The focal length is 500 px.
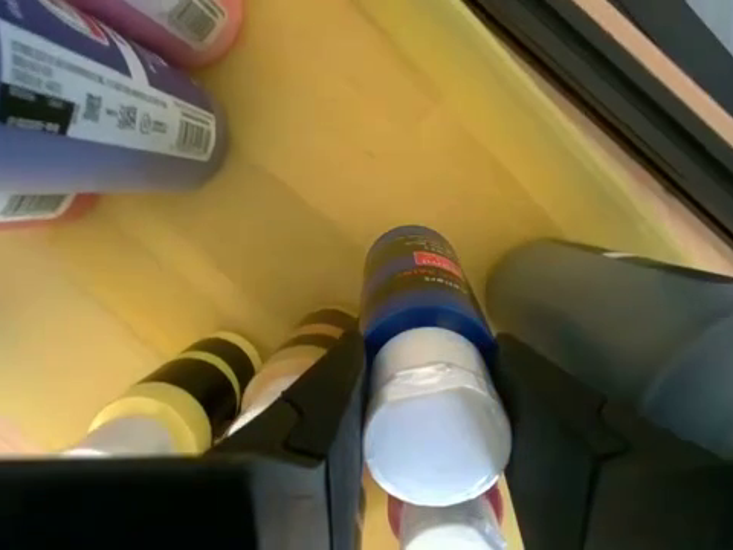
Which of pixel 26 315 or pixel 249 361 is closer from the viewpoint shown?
pixel 249 361

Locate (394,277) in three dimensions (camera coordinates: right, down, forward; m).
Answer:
(0.007, 0.001, 0.126)

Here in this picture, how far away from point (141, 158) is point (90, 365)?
0.395 ft

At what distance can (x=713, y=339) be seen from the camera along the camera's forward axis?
0.071 metres

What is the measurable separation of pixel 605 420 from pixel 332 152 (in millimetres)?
160

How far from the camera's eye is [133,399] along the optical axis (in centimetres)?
14.5

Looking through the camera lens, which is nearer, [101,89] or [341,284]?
[101,89]

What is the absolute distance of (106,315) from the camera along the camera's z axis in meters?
0.220

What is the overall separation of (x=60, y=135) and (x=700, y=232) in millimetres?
221

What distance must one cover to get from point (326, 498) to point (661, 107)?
0.192m

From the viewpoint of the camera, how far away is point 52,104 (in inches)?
4.23

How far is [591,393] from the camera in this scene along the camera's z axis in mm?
75

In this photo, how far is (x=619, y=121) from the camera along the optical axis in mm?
189

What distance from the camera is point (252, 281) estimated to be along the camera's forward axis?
213 millimetres

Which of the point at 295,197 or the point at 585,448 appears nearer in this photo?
the point at 585,448

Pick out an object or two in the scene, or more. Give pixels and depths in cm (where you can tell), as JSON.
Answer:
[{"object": "purple bottle", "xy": [45, 113], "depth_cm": 10.6}, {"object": "tall grey bottle", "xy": [663, 344]}, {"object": "blue white-capped bottle", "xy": [423, 330], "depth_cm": 10.2}]

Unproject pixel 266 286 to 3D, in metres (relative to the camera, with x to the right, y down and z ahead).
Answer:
(-0.042, 0.005, 0.213)

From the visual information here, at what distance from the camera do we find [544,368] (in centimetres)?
8.5
